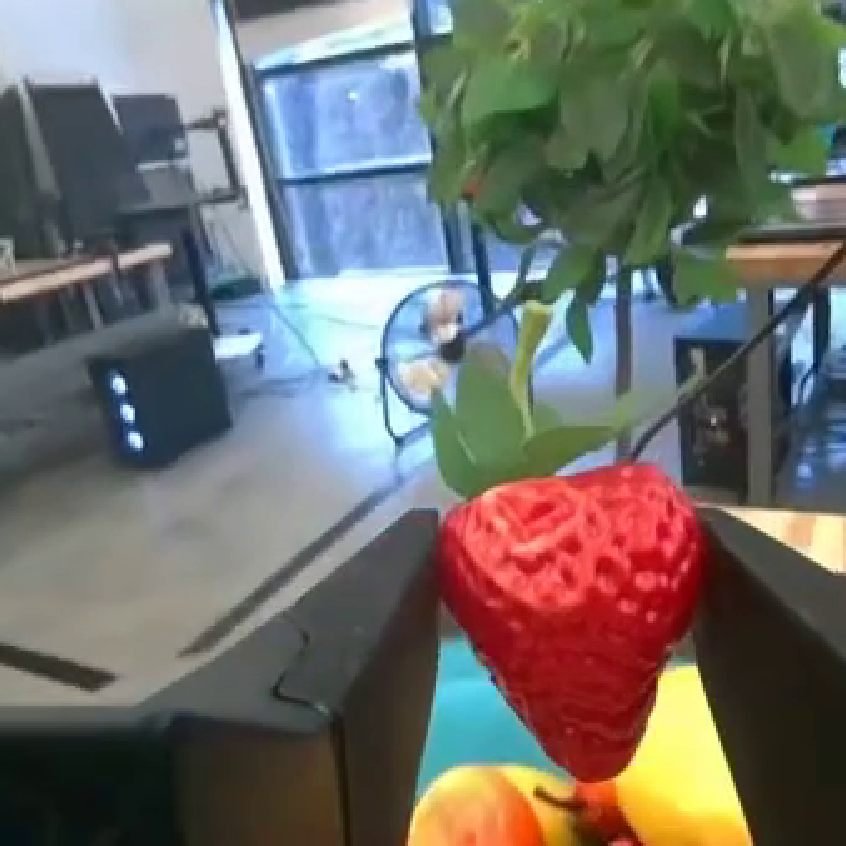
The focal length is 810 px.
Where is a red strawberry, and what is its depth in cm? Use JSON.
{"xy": [571, 549], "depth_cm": 8.6}
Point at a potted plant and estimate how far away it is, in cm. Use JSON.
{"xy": [631, 81], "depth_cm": 32.0}
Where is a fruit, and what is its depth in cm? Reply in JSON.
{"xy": [677, 787], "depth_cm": 17.0}
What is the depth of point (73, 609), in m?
2.337
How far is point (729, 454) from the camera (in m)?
2.312
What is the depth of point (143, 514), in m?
2.894
